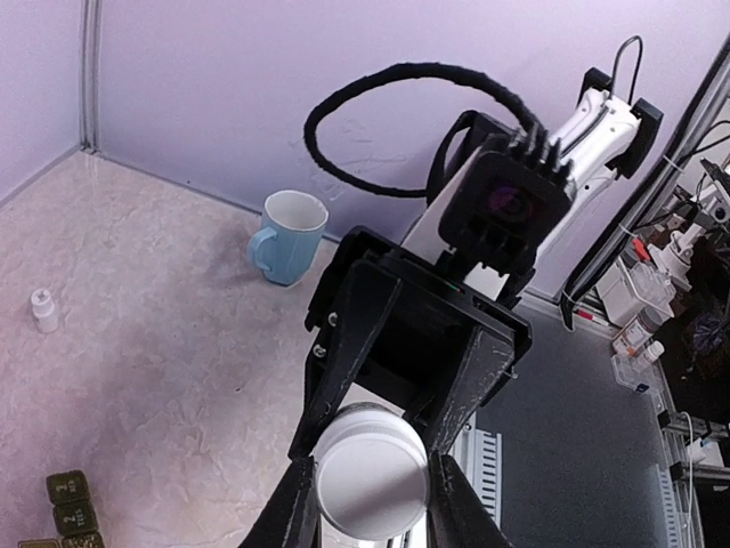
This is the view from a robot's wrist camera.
To make 'the pale blue mug is ___ the camera than the white cap @ column 371, row 459' true, which would you put in the blank, closer to or farther from?
Farther from.
Which would a lidar pulse from the camera bounce back from sooner: the pale blue mug or the white cap @ column 371, row 459?
The white cap.
If you guide a person sharing the camera's view toward the white bottle @ column 655, row 348 by clock directions, with 12 straight ahead, is it closer to 3 o'clock or 9 o'clock?
3 o'clock.
Should a person facing the camera turn right to look at the white bottle @ column 655, row 348?
No.
With y measured downward from the top of the image, whose center has the higher y number, the white cap @ column 371, row 459 or the pale blue mug?
The white cap.
After turning the picture upside down, would the white cap @ column 371, row 459 end up nearer the bottom edge than the pale blue mug?
No.
